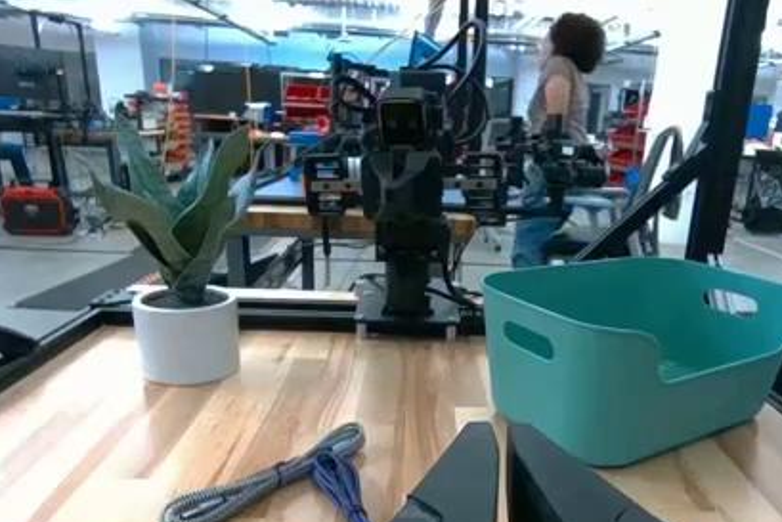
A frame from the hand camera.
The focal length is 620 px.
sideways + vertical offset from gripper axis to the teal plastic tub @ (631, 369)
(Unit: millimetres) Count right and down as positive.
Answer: (+112, +111)
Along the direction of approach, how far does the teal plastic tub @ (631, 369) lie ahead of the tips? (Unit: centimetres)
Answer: 31.5
